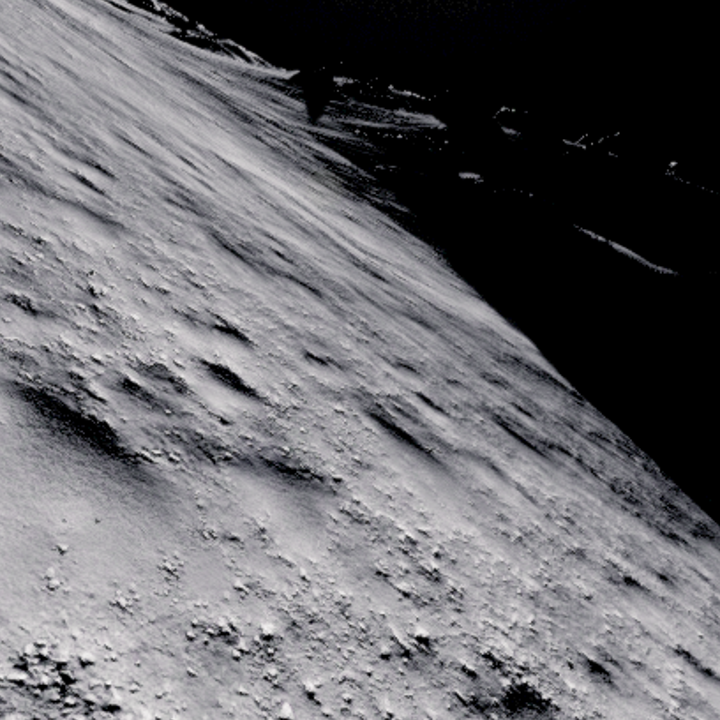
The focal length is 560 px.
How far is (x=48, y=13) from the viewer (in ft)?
60.4

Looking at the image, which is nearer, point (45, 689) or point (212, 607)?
point (45, 689)

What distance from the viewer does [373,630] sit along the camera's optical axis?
3.80m

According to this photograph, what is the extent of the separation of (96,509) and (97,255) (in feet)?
11.3

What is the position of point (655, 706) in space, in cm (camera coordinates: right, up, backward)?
(247, -292, -548)

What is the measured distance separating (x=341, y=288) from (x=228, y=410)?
705 centimetres

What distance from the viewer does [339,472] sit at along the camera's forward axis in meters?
5.21

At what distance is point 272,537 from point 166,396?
54.3 inches

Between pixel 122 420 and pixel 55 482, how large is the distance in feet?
2.68

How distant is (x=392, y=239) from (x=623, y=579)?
15.2 metres

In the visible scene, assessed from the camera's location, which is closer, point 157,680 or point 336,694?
point 157,680

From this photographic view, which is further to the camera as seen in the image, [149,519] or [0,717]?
[149,519]

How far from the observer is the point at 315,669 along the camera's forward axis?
3227mm

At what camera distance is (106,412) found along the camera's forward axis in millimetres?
3730

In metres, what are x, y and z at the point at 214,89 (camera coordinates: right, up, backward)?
(-8.21, 15.31, -29.77)

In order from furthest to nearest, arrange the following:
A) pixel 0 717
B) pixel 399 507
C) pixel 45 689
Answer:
pixel 399 507
pixel 45 689
pixel 0 717

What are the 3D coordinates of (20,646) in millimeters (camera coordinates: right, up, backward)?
(-1380, -1153, -2262)

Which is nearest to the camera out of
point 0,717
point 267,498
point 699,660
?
point 0,717

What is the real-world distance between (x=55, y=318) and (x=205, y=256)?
383 cm

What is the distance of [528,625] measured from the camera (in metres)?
5.18

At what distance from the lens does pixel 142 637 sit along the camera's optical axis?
8.74 feet

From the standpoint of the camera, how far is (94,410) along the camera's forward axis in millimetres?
3660

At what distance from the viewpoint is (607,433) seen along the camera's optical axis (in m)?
15.2
